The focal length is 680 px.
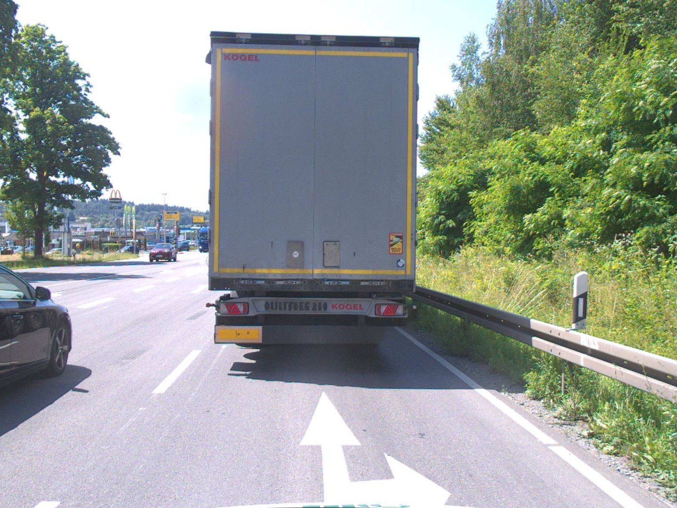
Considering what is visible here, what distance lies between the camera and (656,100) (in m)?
14.6

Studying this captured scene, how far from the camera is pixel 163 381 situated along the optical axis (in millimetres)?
7884

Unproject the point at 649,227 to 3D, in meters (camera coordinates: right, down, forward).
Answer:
(6.23, -0.52, 13.87)

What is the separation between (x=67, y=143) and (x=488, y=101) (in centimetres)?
3662

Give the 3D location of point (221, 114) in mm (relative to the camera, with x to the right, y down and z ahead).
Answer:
(-1407, -1598, 8201)

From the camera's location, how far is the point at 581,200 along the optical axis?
60.5 ft

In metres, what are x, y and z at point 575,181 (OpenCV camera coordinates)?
(6.66, -1.93, 19.38)

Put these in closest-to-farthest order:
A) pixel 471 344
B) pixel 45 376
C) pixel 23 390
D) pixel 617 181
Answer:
pixel 23 390
pixel 45 376
pixel 471 344
pixel 617 181

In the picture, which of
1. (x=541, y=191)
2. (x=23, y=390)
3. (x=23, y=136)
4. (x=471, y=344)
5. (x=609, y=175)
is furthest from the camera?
(x=23, y=136)

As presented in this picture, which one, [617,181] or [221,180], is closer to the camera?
[221,180]

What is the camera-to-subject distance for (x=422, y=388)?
7695 mm

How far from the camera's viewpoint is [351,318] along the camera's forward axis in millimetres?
9175

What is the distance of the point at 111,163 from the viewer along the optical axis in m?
58.5

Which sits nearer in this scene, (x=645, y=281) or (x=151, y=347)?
(x=151, y=347)

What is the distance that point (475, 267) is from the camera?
73.2ft

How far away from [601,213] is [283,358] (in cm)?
949

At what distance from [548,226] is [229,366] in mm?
14043

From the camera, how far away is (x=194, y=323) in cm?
1373

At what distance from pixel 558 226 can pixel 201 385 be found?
1459 cm

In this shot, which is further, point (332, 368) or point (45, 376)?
point (332, 368)

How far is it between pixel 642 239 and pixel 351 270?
8.54 metres

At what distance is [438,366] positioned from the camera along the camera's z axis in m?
9.13

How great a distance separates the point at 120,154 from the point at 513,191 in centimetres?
4308
